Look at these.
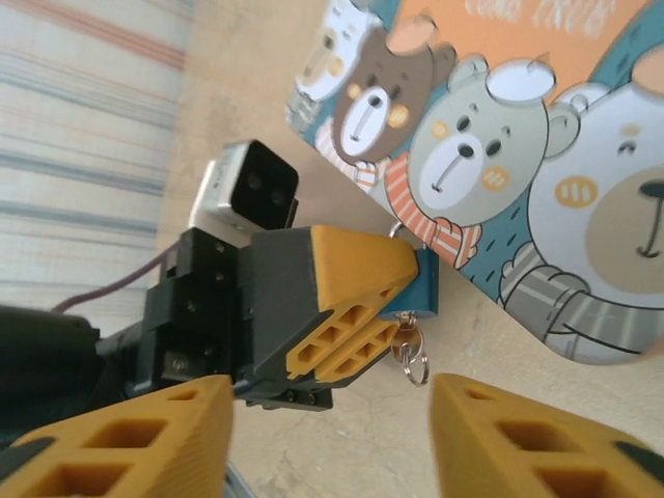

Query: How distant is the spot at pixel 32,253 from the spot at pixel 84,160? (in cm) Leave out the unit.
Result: 16
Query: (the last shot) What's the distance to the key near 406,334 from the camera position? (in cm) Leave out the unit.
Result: 16
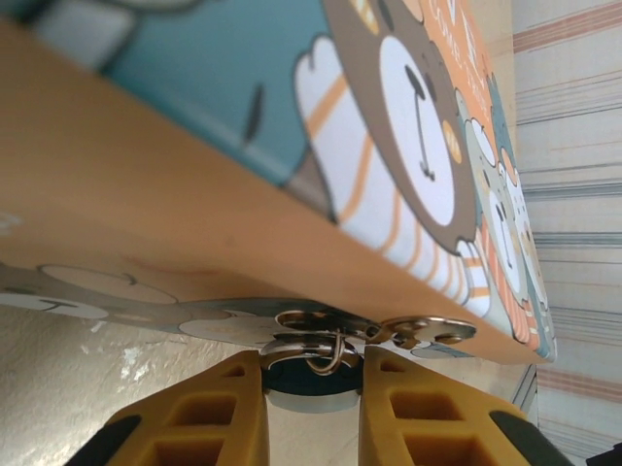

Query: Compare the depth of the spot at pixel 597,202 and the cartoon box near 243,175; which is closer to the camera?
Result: cartoon box near 243,175
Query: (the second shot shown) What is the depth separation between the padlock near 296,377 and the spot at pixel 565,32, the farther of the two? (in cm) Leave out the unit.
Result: 44
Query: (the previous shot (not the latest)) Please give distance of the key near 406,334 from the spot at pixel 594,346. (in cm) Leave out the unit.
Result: 7
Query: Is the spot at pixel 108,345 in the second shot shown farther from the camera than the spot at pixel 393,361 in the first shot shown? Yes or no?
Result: no
